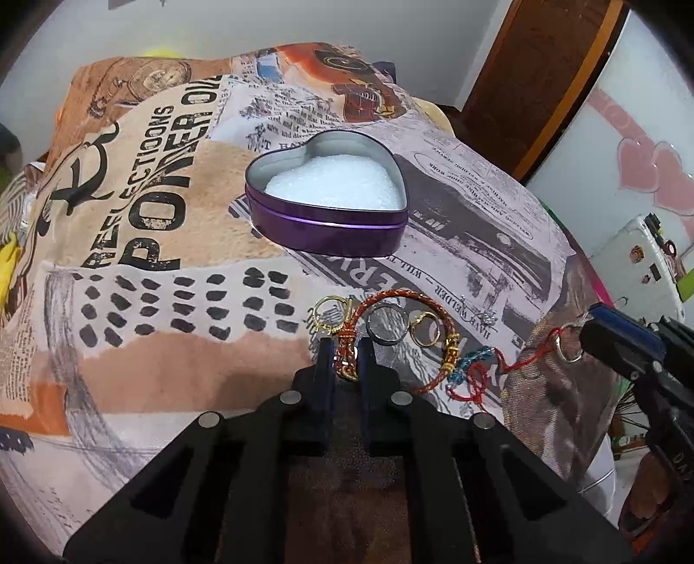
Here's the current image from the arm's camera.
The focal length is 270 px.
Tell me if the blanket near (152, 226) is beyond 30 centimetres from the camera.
No
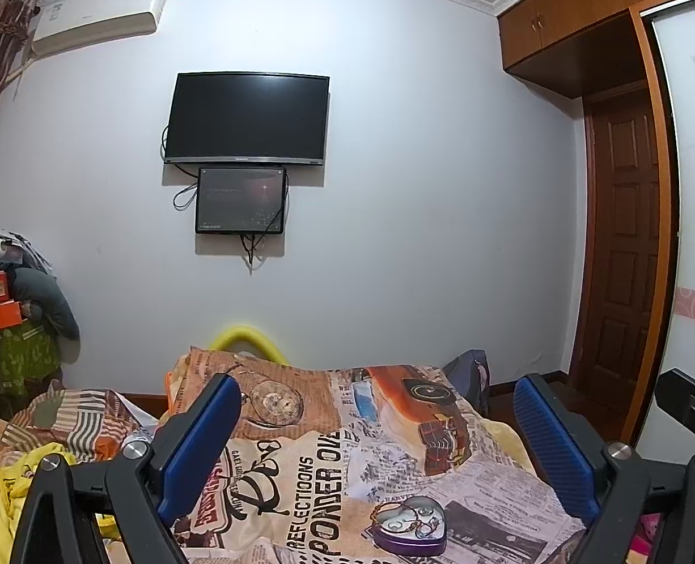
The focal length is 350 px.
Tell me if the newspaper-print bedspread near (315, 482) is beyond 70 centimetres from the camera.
No
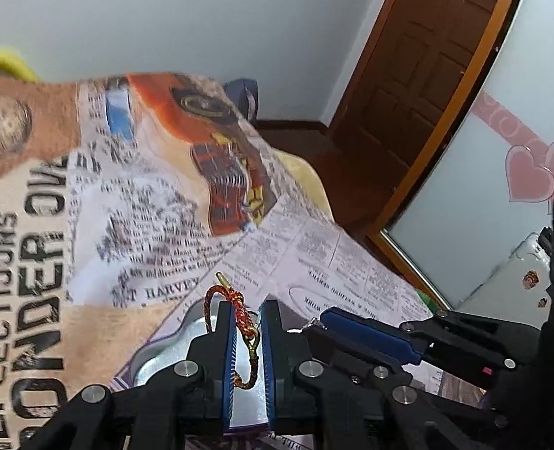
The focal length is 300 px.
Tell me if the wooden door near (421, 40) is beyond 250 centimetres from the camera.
No
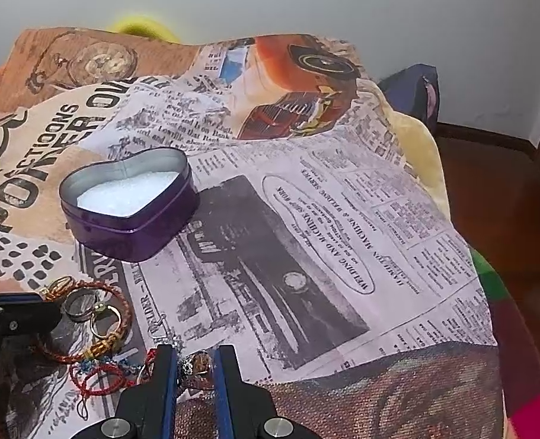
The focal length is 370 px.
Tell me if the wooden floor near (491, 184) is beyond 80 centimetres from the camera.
Yes
